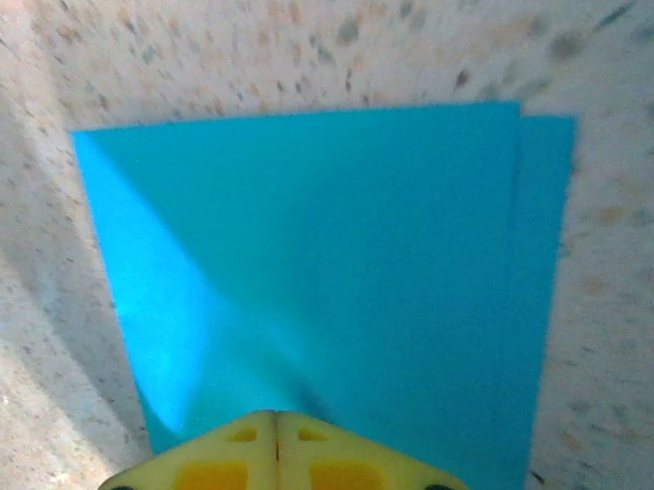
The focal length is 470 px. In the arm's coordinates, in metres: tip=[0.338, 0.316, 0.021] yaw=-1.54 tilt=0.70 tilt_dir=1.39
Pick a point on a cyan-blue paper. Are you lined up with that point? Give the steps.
Cyan-blue paper: at (343, 268)
Spot straight below the gripper: (301, 417)
Gap right in the image ≈ 0.010 m
Gap up in the image ≈ 0.036 m
Image right, in the arm's axes = (cos(yaw), sin(yaw)) = (cos(-1.54), sin(-1.54)) = (0.031, -1.000)
Image up, in the arm's axes = (-sin(yaw), cos(yaw)) = (1.000, 0.031)
Move = gap right × image right + gap up × image up = 0.010 × (0.031, -1.000) + 0.036 × (1.000, 0.031) = (0.036, -0.009) m
Target = tip + move = (0.338, 0.316) + (0.036, -0.009) = (0.374, 0.307) m
Length of the move = √(0.036² + (-0.009)²) = 0.037 m
Lined up (within 0.02 m)? 0.037 ≥ 0.02, so no
